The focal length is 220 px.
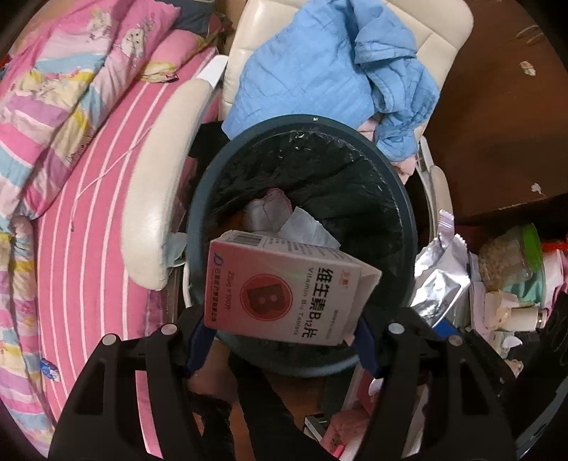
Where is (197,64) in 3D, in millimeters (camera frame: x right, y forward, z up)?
(-255, 477, 497)

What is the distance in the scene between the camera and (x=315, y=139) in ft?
0.744

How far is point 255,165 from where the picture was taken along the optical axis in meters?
0.226

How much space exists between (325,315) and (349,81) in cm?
30.0

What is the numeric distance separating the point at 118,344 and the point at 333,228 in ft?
1.176

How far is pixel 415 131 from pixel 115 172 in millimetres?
727

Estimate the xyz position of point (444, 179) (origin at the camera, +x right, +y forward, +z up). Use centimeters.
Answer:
(39.9, 42.2, 12.7)

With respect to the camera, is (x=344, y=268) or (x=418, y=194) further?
(x=418, y=194)

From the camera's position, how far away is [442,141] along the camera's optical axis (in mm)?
463

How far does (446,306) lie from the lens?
11.7cm

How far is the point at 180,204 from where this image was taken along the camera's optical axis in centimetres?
48.0

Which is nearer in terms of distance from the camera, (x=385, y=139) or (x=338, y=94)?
(x=338, y=94)

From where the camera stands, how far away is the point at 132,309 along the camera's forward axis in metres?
0.367

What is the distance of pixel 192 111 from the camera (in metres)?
0.257

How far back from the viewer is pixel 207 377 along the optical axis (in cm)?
79.6

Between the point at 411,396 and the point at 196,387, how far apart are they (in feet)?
3.593

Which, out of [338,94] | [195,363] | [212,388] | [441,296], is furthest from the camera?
[212,388]
